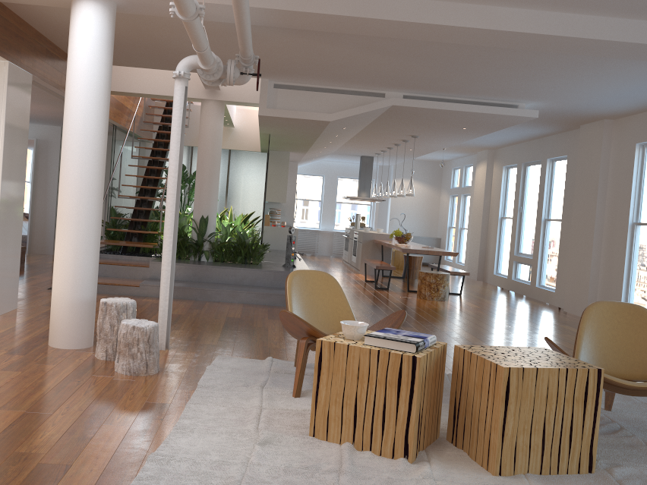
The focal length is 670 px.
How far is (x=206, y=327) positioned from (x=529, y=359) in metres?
3.61

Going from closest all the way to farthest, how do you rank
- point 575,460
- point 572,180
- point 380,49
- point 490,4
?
1. point 575,460
2. point 490,4
3. point 380,49
4. point 572,180

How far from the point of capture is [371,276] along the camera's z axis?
1301 centimetres

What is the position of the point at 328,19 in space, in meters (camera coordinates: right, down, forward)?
(0.04, -1.69, 5.07)

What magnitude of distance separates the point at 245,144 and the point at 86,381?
9635 mm

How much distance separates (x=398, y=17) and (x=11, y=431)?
3750 millimetres

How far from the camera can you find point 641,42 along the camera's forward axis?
5.15 metres

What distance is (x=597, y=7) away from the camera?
194 inches

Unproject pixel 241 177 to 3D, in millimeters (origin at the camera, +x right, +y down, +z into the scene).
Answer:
(-1646, -1317, 13492)

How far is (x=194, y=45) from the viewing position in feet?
14.6

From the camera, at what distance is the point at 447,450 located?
3468 millimetres

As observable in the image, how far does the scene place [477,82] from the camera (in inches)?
290

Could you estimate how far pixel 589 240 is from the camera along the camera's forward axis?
9358mm

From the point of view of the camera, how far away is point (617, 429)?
4138 mm

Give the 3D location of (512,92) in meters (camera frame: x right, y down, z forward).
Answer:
(2.17, -1.72, 7.77)

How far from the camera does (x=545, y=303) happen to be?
427 inches

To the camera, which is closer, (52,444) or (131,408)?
(52,444)

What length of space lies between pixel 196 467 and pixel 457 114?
653 cm

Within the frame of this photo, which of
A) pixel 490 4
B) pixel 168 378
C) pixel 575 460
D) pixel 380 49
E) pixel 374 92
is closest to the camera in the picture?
pixel 575 460

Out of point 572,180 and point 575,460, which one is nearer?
point 575,460

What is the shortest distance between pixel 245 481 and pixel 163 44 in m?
4.96

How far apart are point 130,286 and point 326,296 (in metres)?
3.80

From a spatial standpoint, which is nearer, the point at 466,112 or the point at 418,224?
the point at 466,112
